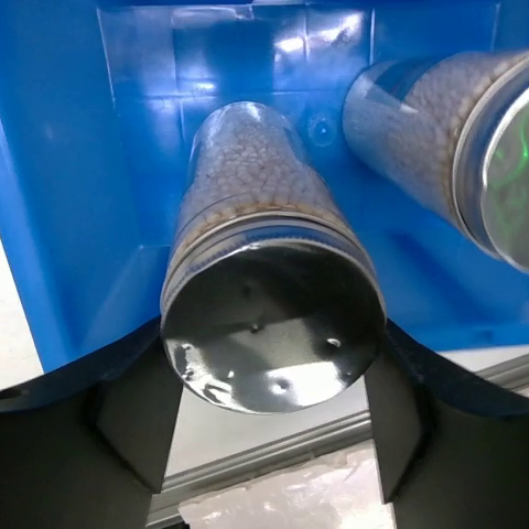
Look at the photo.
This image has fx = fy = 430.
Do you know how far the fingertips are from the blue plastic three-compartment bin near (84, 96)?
about 5.1in

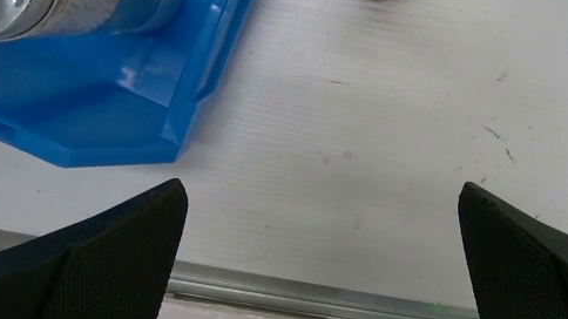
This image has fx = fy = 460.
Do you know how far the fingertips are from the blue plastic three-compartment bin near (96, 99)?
about 7.6in

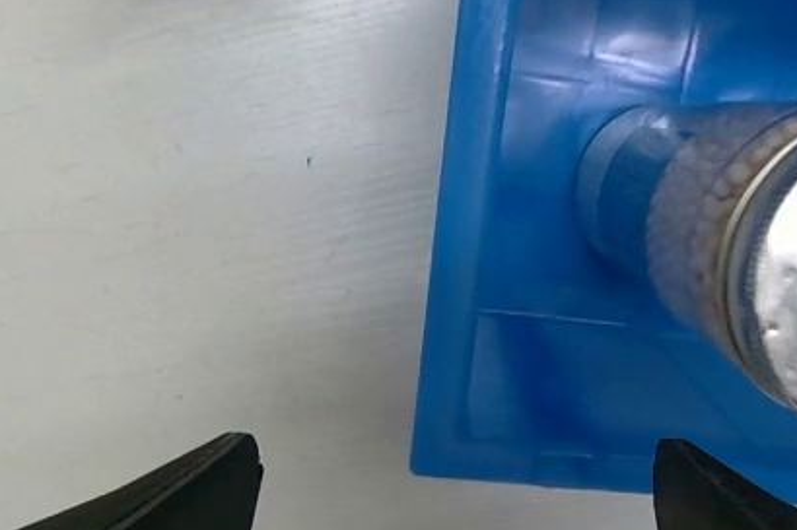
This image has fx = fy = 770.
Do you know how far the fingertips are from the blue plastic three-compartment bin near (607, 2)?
about 6.8in

